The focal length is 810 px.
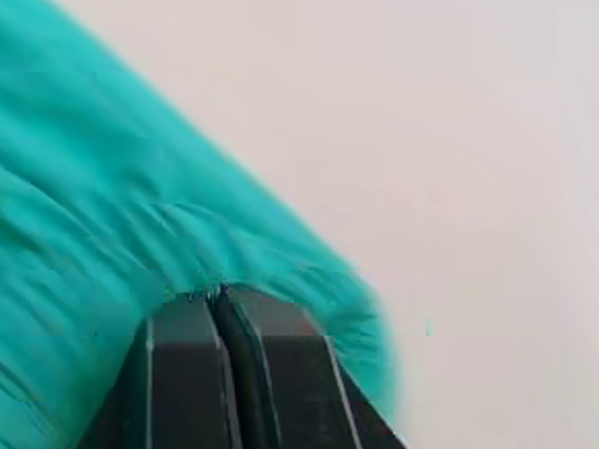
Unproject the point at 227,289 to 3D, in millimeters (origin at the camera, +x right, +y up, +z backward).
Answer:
(-8, -7, -92)

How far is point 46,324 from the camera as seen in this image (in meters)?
0.088

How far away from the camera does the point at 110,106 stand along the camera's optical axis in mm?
112

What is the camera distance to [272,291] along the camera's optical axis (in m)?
0.105

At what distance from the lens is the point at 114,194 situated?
0.103 metres

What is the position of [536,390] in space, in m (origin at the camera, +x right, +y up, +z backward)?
(0.037, -0.026, -0.133)

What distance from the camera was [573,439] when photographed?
0.427ft

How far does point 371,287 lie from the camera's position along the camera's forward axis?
0.124m

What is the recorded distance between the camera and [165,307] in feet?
0.270

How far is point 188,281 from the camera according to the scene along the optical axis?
99 millimetres

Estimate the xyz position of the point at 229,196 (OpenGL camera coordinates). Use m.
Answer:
(-0.010, 0.004, -0.112)

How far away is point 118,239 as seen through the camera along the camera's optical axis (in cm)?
9.9
